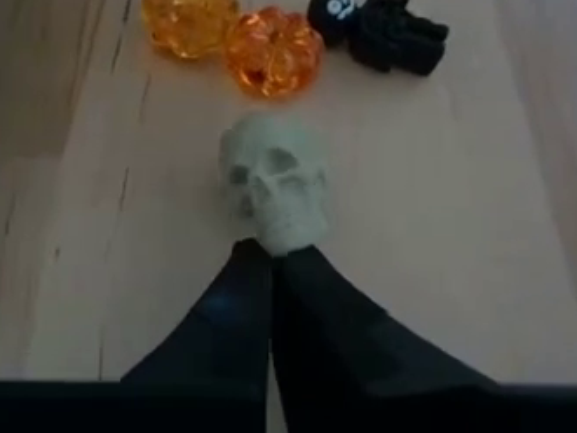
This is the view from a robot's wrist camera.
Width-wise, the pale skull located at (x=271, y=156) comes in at 1.8 cm.
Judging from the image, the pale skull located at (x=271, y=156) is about 2.7 cm long.
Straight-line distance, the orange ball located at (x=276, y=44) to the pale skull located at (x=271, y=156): 4.2 cm.
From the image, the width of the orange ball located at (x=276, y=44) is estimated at 2.3 cm.
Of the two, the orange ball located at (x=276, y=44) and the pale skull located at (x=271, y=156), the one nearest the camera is the pale skull.
